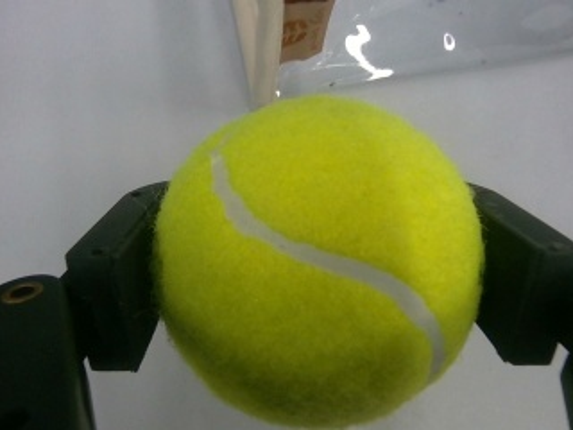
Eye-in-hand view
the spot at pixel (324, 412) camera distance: 0.067m
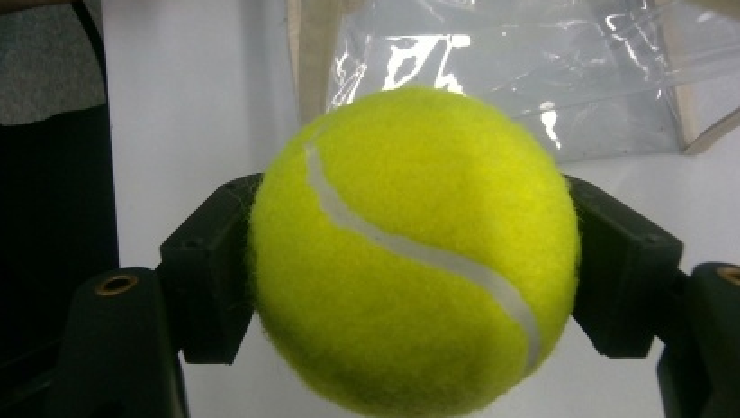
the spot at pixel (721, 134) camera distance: 0.222m
